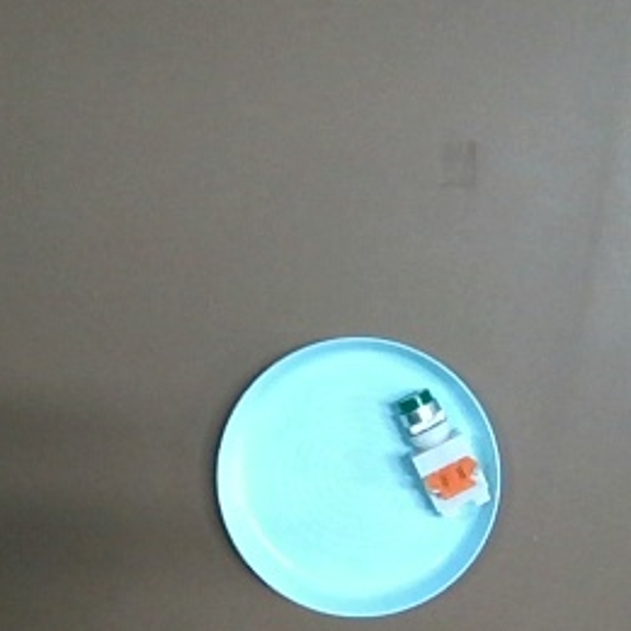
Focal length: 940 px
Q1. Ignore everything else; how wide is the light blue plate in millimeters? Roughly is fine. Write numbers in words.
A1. one hundred eighty-six millimetres

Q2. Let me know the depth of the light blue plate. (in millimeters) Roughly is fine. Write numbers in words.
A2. six hundred twenty-eight millimetres

